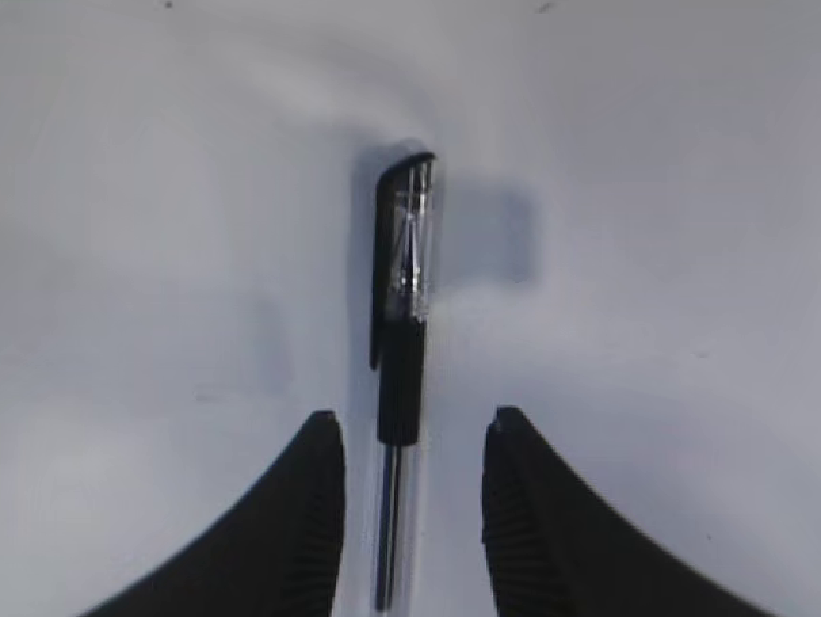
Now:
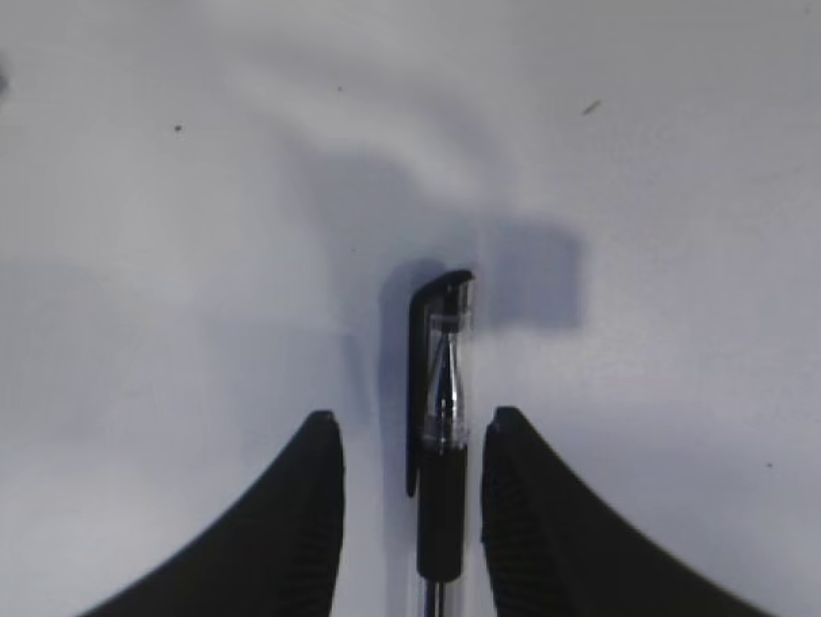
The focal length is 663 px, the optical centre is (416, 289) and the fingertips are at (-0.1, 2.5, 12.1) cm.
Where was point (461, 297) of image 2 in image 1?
[424, 177]
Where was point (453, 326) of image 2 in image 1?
[416, 202]
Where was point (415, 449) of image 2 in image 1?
[378, 324]
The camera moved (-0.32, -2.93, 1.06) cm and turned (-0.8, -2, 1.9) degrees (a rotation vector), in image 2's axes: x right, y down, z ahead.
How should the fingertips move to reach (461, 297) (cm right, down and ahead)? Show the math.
Match in image 1: (424, 177)
Lens distortion: small
With the camera's turn undone = (424, 177) rotated by (0.8, 2, -1.9) degrees = (443, 167)
Parallax in y = 167 - 297 = -130 px
Pixels from centre = 167 - 289 = -122 px
Depth = (focal length * move down - pixels from centre * move ahead) / parallax = (663 * (-2.93) - (-122) * 1.06) / (-130) = (-1942.59 - (-129.32)) / (-130) = -1813.27 / (-130) = 13.9 cm
Right of the camera = (x - centre x) * depth / focal length = (461 - 416) * 13.9 / 663 = 0.9 cm
Down from the camera = (y - centre y) * depth / focal length = (297 - 289) * 13.9 / 663 = 0.2 cm
From the fingertips = (right, down, depth) - fingertips = (0.9, 0.2, 13.9) - (-0.1, 2.5, 12.1) = (1.0, -2.3, 1.8) cm
Between the fingers? no
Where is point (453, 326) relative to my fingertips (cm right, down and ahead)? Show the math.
Match in image 1: (416, 202)
Lens distortion: small
With the camera's turn undone = (416, 202) rotated by (0.8, 2, -1.9) degrees = (436, 192)
Parallax in y = 192 - 326 = -134 px
Pixels from centre = 192 - 289 = -97 px
Depth = (focal length * move down - pixels from centre * move ahead) / parallax = (663 * (-2.93) - (-97) * 1.06) / (-134) = (-1942.59 - (-102.82)) / (-134) = -1839.77 / (-134) = 13.7 cm
Right of the camera = (x - centre x) * depth / focal length = (453 - 416) * 13.7 / 663 = 0.8 cm
Down from the camera = (y - centre y) * depth / focal length = (326 - 289) * 13.7 / 663 = 0.8 cm
From the fingertips = (right, down, depth) - fingertips = (0.8, 0.8, 13.7) - (-0.1, 2.5, 12.1) = (0.9, -1.7, 1.6) cm
Between the fingers? no
